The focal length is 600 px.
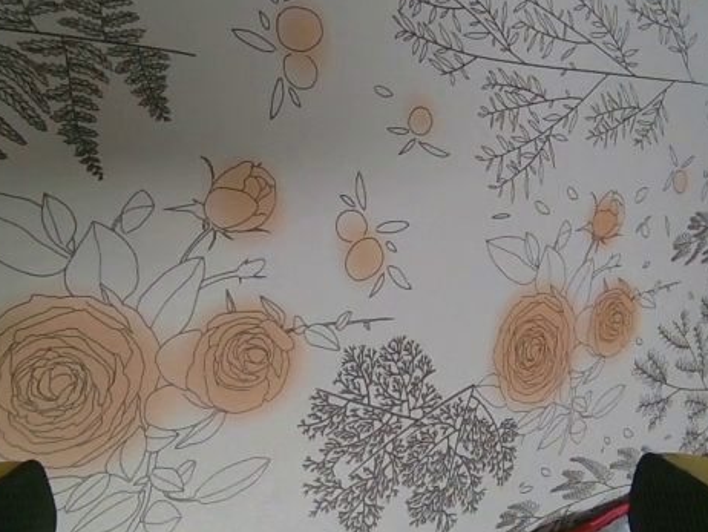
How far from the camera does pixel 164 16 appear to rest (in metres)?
0.129

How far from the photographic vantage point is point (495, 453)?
200mm

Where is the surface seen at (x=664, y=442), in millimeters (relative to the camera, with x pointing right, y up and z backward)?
(130, -74, -255)

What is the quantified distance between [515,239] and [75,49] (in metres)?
0.137

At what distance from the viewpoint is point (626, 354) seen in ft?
0.767

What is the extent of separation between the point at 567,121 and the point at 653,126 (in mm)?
49

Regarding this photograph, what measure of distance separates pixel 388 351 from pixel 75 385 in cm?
8.3

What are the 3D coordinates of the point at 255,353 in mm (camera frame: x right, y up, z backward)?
(-25, -22, -149)

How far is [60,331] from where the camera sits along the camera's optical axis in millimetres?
124

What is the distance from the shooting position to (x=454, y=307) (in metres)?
0.184

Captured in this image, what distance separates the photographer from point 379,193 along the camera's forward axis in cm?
16.5

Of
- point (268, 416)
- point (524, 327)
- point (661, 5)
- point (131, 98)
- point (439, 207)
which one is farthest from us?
point (661, 5)

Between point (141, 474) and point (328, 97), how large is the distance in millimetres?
103

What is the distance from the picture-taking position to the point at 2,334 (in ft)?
0.388

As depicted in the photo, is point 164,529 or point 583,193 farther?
point 583,193

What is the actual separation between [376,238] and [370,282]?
0.49 inches

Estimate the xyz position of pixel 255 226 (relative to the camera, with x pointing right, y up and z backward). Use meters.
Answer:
(-0.024, 0.010, -0.146)

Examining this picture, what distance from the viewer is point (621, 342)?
0.759ft

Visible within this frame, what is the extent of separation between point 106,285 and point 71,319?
1.0 centimetres

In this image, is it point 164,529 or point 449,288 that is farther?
point 449,288

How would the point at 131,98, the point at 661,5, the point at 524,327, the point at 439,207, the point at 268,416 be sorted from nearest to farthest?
the point at 131,98 < the point at 268,416 < the point at 439,207 < the point at 524,327 < the point at 661,5

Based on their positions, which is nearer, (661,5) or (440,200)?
(440,200)

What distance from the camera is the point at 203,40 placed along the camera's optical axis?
13.4 centimetres
